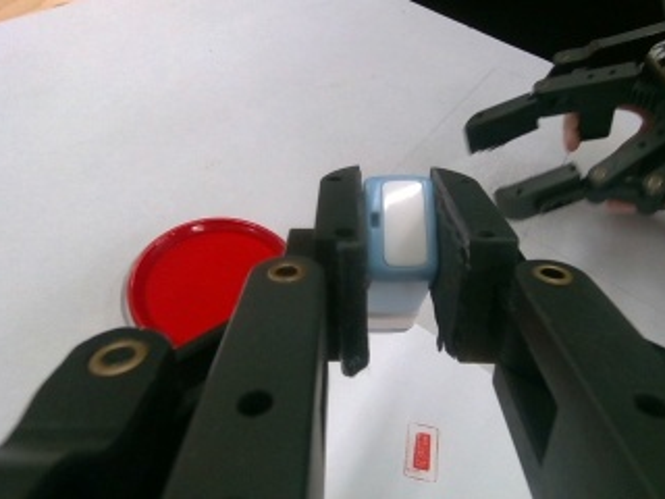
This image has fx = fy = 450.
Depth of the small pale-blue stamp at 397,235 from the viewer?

101 mm

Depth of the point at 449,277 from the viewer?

91 mm

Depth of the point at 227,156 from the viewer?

281 mm

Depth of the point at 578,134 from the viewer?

252 mm

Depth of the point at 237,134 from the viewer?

296 mm

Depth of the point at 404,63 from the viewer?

386 mm

